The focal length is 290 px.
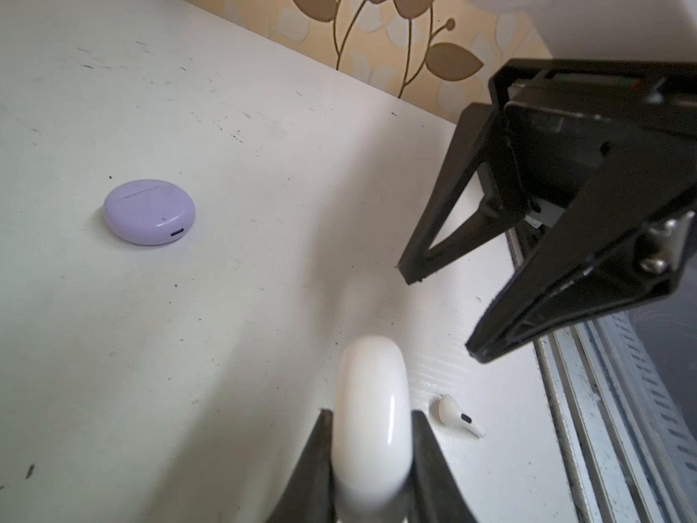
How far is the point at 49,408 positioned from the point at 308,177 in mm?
233

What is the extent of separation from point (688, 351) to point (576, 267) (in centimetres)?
36.2

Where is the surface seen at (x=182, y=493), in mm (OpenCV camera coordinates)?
(-69, 92, 130)

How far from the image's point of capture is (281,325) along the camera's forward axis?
0.190 meters

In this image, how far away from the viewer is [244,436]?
0.148 m

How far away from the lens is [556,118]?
0.109 meters

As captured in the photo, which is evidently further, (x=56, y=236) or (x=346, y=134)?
(x=346, y=134)

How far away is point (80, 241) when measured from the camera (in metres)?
0.194

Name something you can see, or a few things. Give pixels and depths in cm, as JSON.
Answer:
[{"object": "case", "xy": [372, 416], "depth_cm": 7.7}]

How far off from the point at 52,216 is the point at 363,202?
227 millimetres

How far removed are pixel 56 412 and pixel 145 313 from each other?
0.168 ft

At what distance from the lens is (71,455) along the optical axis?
0.429 feet

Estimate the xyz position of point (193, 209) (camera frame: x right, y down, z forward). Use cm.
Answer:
(-10.9, -3.4, 21.7)

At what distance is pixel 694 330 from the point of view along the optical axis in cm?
30.9

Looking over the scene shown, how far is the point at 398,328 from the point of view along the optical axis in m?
0.212

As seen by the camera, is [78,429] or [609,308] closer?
[609,308]

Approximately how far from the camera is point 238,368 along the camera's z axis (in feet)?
0.550

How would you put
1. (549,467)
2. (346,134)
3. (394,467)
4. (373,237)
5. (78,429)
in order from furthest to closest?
(346,134), (373,237), (549,467), (78,429), (394,467)
